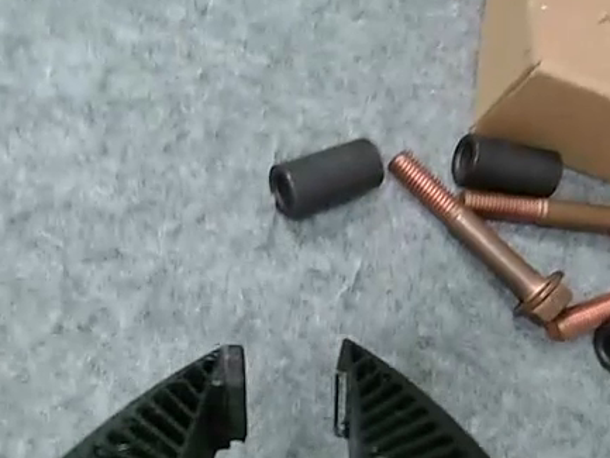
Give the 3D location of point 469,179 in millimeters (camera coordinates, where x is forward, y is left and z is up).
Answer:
(232, -58, 17)

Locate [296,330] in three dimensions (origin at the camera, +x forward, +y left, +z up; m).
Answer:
(0.206, 0.003, -0.033)

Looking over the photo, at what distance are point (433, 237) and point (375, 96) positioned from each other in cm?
6.1

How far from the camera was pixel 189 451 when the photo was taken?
104 mm

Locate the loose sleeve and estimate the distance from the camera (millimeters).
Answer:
[326, 178], 213 millimeters

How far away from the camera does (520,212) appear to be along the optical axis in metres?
0.23

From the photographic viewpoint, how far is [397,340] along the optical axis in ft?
0.69

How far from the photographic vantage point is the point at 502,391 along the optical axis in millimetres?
210

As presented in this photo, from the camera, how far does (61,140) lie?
21.7cm

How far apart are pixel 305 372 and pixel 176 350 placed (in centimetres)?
4.1

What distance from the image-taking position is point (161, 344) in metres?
0.19

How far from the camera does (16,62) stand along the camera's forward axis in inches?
8.92

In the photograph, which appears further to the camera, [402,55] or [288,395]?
[402,55]

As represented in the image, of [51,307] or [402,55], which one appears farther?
[402,55]

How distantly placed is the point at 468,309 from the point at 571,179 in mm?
74

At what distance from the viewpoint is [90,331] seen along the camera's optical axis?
190 millimetres

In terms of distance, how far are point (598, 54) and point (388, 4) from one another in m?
0.09

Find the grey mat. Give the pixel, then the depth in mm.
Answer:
(50, 141), 215 mm
